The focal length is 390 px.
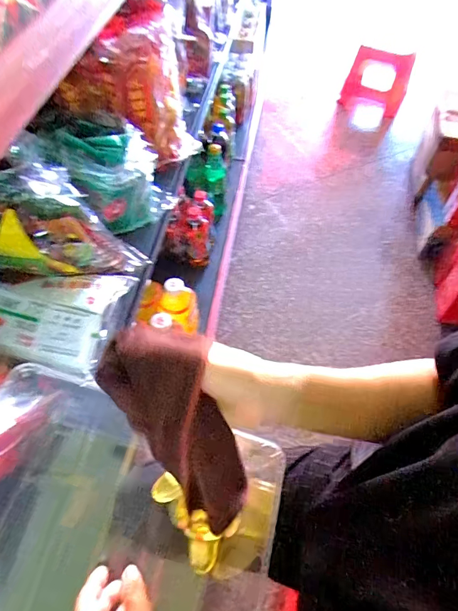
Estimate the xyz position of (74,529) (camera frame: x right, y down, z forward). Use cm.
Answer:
(-23.2, 33.5, 58.3)

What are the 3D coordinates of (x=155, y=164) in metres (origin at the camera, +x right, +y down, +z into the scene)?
(-0.128, -0.246, 0.676)

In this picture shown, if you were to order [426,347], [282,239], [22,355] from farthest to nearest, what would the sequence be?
[282,239] → [426,347] → [22,355]

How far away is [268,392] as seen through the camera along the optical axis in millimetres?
313

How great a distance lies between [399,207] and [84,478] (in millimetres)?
1429

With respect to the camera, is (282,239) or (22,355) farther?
(282,239)

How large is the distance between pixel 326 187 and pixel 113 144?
3.923 ft

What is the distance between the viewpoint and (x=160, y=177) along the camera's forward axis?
2.799 feet

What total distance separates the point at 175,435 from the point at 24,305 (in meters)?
0.356

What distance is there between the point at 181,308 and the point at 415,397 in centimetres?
69.7

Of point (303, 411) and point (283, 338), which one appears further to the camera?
point (283, 338)

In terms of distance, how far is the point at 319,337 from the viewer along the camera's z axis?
3.991 ft

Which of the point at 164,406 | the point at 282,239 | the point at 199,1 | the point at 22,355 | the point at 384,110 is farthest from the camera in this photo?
the point at 384,110

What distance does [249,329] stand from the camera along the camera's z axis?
125.0 centimetres

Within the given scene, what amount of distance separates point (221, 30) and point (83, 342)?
1.193 m

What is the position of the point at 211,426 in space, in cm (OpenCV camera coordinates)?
(-1.5, 10.1, 32.4)

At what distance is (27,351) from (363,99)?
5.940 ft

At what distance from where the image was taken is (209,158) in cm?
116.9

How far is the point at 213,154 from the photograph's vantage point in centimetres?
118.4

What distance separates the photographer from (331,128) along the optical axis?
174.3cm

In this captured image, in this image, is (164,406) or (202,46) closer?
(164,406)

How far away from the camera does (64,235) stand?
535 mm

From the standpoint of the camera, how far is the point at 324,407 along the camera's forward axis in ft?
1.096
